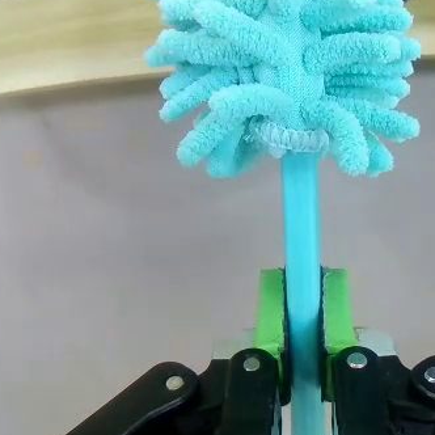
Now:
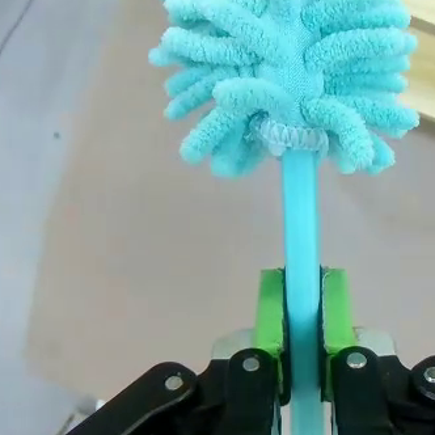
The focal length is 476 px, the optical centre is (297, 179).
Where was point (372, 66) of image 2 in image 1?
moved
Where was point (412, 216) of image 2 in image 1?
[165, 189]
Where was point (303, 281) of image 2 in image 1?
moved
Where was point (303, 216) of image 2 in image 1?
moved
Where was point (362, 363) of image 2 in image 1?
on the gripper
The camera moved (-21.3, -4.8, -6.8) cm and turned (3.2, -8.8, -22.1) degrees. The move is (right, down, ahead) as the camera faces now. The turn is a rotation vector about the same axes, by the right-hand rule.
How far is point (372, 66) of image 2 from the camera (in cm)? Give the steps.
Same point in image 1: it moved, so can't triangulate
Depth by eye: about 12.0 cm
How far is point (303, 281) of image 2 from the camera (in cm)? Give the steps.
Same point in image 1: it moved, so can't triangulate
Depth by eye: about 12.4 cm
